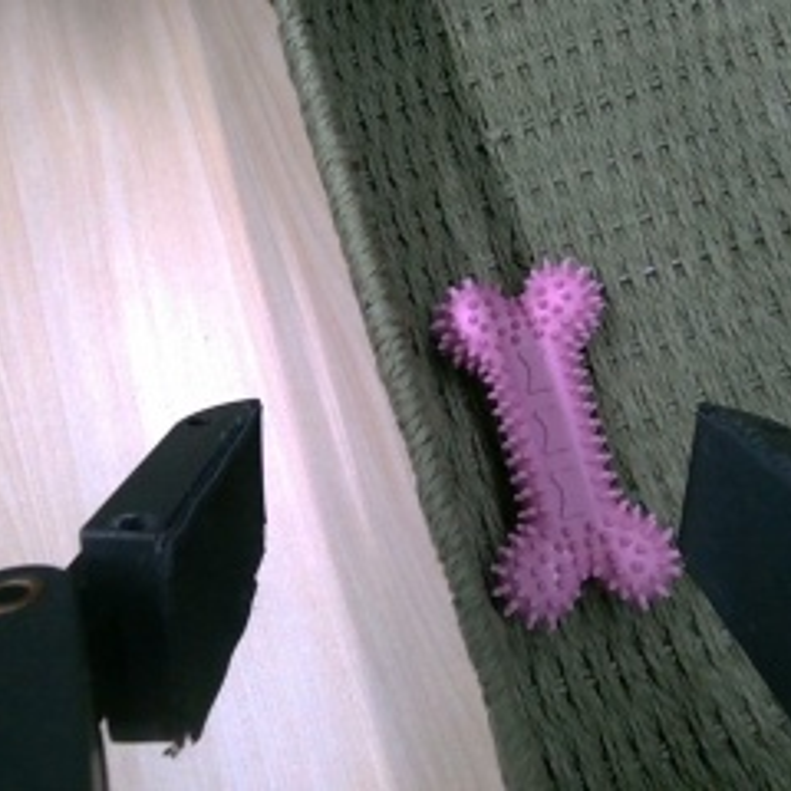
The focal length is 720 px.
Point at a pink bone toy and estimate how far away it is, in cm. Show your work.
Location: (552, 443)
Edge pixels: (520, 291), (590, 583)
Size in the image = √((590 − 520)² + (583 − 291)²) = 300 px
Real size ≈ 9.6 cm
Depth = focal length × real size / size in the image = 720 × 9.6 / 300 = 23.0 cm
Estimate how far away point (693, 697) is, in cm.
23.2
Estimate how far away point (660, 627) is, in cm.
24.0
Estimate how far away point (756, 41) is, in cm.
28.2
